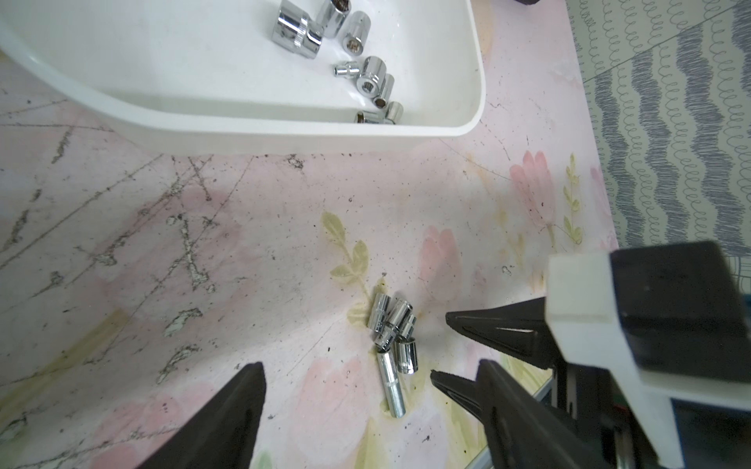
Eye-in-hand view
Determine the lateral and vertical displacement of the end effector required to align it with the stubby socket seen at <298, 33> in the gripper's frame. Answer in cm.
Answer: 5.0 left, 11.9 up
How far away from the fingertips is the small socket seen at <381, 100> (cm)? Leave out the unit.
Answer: 19.3
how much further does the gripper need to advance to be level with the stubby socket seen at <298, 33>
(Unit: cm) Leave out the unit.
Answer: 15.7
